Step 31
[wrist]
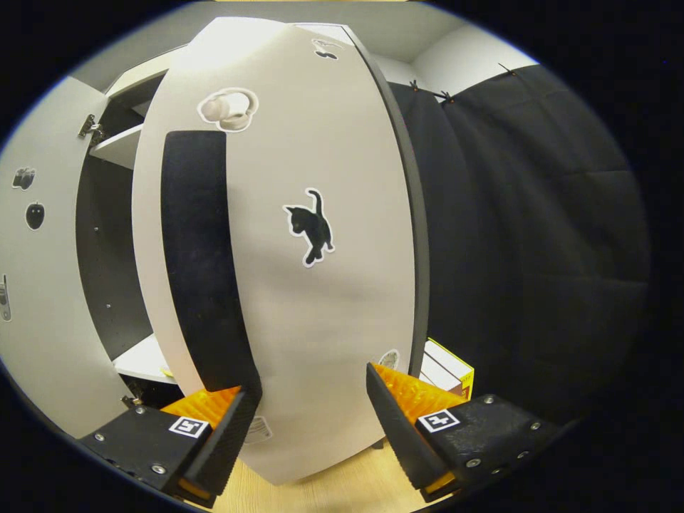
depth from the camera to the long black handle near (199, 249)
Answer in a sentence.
Measured from the camera, the long black handle near (199, 249) is 9.0 cm away.
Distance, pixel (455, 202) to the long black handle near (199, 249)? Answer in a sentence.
Measured point to point, pixel (455, 202) and the long black handle near (199, 249) are 84.2 cm apart.
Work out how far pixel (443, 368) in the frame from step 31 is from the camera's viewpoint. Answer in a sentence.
The picture puts pixel (443, 368) in the frame from step 31 at a depth of 30.9 cm.
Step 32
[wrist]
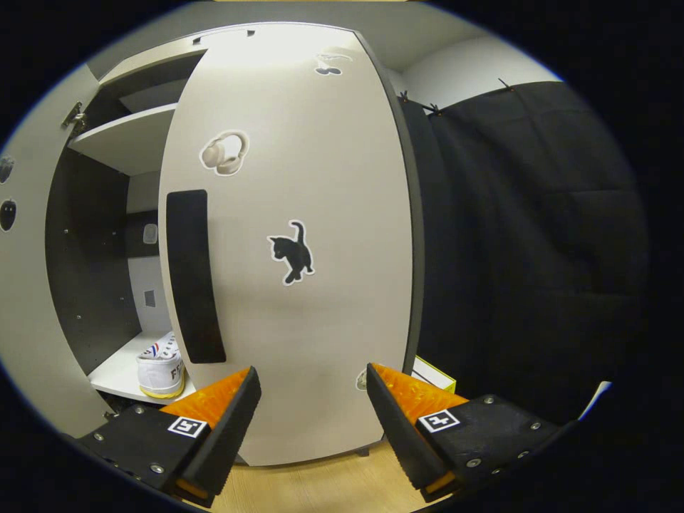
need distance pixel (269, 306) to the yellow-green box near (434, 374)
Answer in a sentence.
distance from pixel (269, 306) to the yellow-green box near (434, 374) is roughly 33.0 cm
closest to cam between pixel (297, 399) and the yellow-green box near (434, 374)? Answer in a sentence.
When pixel (297, 399) and the yellow-green box near (434, 374) are compared by distance to the camera, the closer is pixel (297, 399).
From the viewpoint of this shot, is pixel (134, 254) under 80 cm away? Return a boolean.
true
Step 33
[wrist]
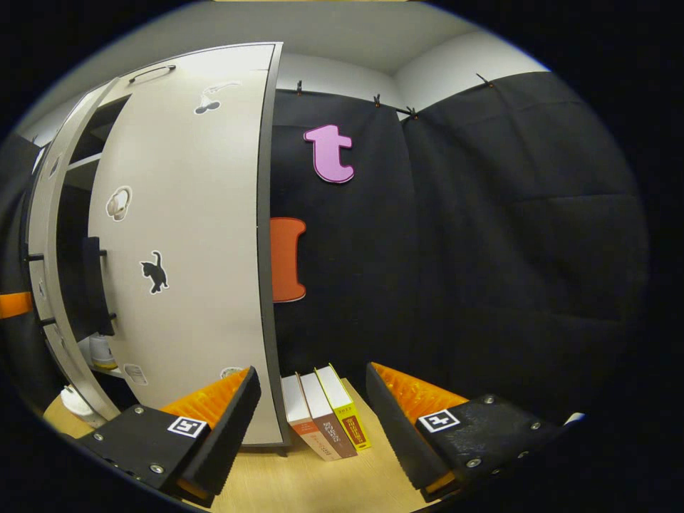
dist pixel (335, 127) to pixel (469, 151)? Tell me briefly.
The estimated distance from pixel (469, 151) to pixel (335, 127) is 54.0 cm.
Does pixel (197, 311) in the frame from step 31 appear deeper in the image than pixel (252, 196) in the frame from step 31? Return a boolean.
false
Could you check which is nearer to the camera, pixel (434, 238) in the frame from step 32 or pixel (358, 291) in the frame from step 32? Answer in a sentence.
Of pixel (434, 238) in the frame from step 32 and pixel (358, 291) in the frame from step 32, the shallower in depth is pixel (358, 291) in the frame from step 32.
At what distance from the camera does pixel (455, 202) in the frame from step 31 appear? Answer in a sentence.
The depth of pixel (455, 202) in the frame from step 31 is 74.1 cm.
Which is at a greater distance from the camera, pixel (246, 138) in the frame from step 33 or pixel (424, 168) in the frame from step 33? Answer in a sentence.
Between pixel (246, 138) in the frame from step 33 and pixel (424, 168) in the frame from step 33, the greater distance from the camera belongs to pixel (424, 168) in the frame from step 33.
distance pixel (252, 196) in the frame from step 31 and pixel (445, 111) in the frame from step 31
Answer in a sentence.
The 3D distance between pixel (252, 196) in the frame from step 31 and pixel (445, 111) in the frame from step 31 comes to 120.7 cm.
